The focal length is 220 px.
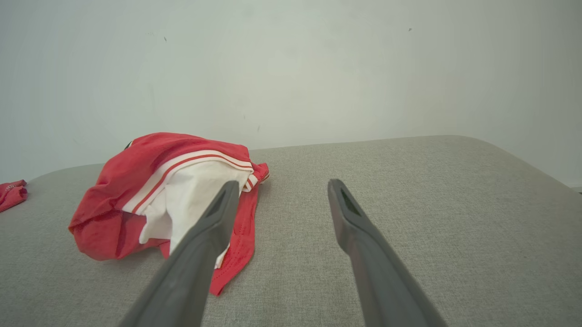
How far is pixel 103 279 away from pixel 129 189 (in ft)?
0.325

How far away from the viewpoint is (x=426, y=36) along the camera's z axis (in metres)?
0.484

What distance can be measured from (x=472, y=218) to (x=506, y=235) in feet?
0.105

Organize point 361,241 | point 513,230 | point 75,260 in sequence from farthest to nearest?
point 75,260 > point 513,230 > point 361,241

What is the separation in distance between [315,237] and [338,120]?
1.406 ft

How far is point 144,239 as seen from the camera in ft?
0.677

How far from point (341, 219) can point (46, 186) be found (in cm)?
62.3

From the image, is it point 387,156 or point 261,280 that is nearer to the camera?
point 261,280

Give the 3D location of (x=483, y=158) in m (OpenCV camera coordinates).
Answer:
(0.306, -0.037, 0.345)

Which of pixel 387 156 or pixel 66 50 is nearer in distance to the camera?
pixel 387 156

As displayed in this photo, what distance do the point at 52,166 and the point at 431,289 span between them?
1067 mm

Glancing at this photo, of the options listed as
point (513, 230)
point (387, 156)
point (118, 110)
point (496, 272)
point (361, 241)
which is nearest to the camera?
point (361, 241)

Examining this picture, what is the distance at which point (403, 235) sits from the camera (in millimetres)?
223

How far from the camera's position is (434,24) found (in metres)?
0.473

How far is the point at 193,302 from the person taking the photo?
0.202ft

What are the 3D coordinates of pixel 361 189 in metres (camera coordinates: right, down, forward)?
(0.093, 0.010, 0.294)

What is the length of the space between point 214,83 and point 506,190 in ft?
2.004

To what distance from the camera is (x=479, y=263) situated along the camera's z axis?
19.0 centimetres

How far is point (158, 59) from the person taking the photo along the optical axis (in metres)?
0.539

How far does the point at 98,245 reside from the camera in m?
0.199

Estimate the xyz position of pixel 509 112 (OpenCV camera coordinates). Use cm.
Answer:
(56.1, -17.9, 54.3)

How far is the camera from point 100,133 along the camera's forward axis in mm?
639
